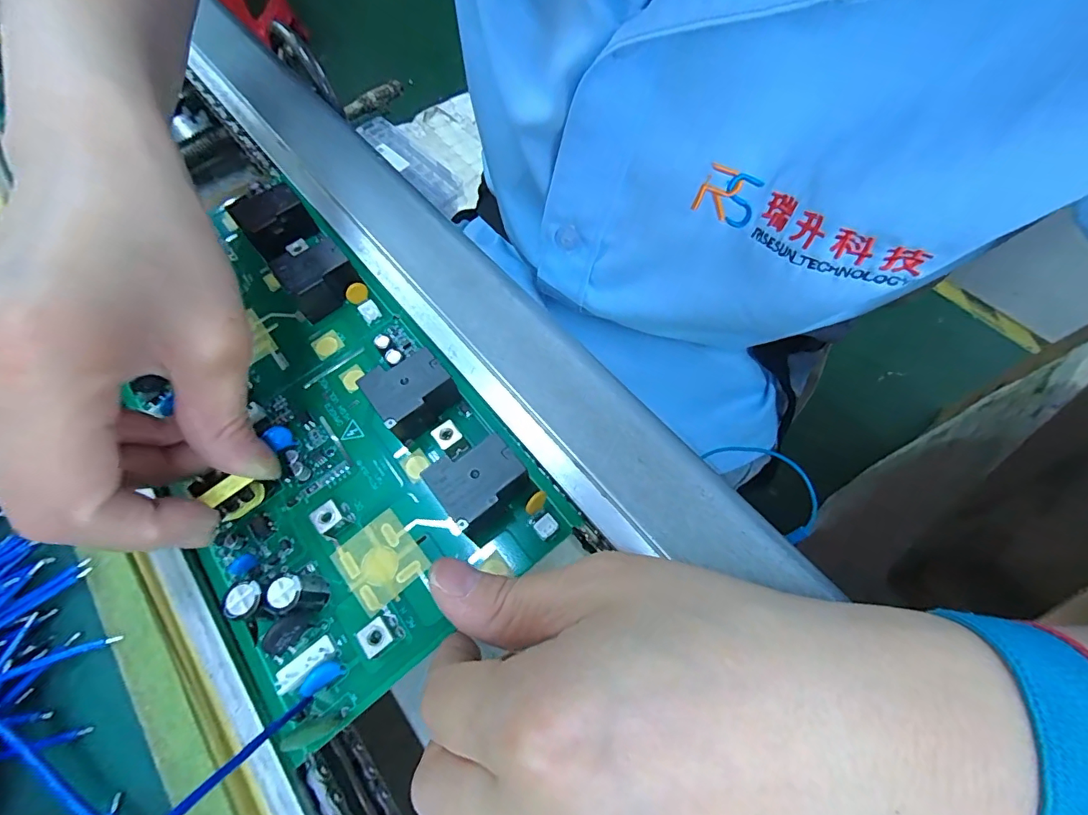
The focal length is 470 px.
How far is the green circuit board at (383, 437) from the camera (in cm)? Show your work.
Endpoints: (218, 206), (516, 573)
True span ≈ 19.6 cm
Span in the image = √((516 - 218)² + (573 - 206)²) = 473 px
Depth = focal length · true span / span in the image = 470 · 19.6 / 473 = 19.5 cm
